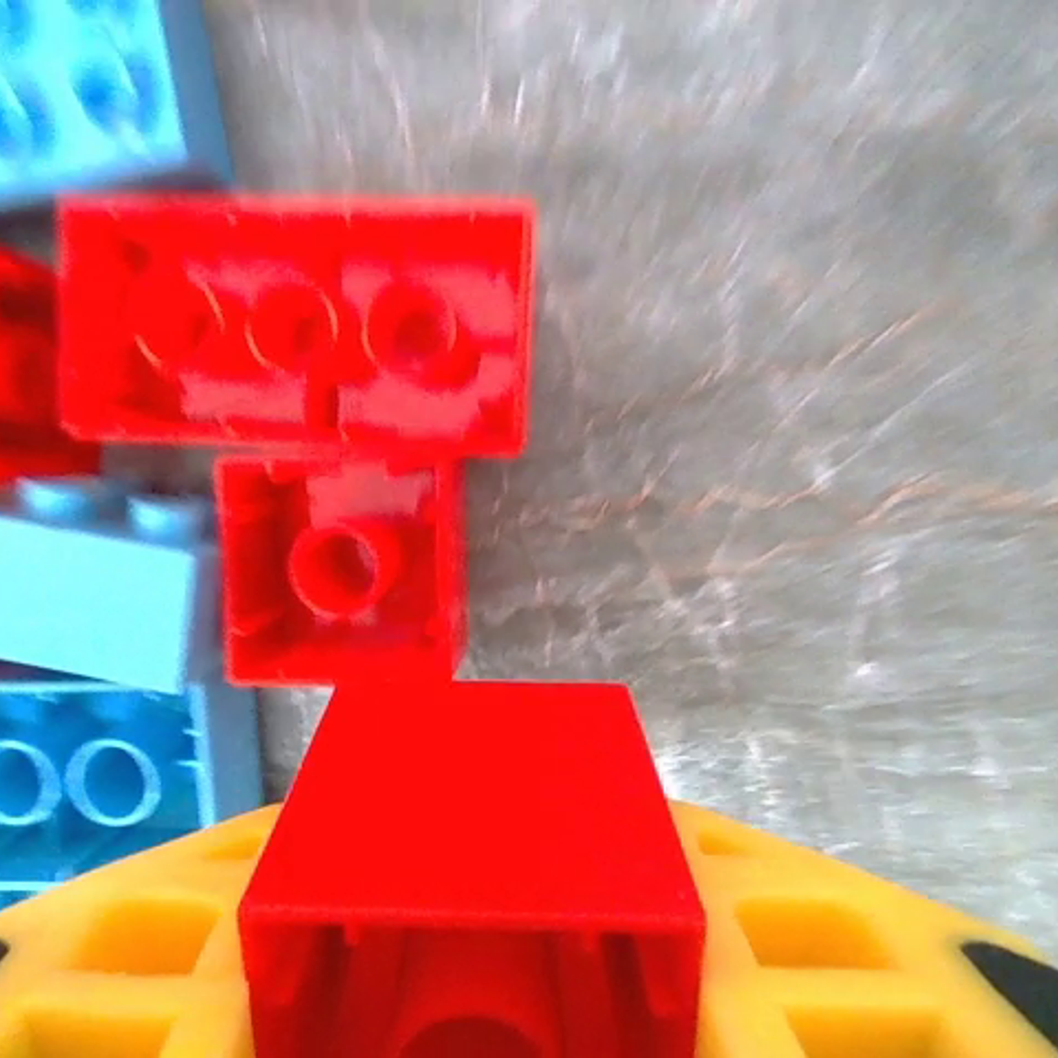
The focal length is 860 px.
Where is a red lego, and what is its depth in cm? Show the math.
Position in the image: (364, 325)
Opposite edges: (63, 325), (531, 330)
Apparent span = √((531 - 63)² + (330 - 325)²) = 468 px
True span ≈ 6.2 cm
Distance from the camera = focal length × true span / apparent span = 860 × 6.2 / 468 = 11.4 cm
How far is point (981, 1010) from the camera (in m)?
0.055
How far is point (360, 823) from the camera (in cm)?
6.4
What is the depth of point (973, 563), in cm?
13.0
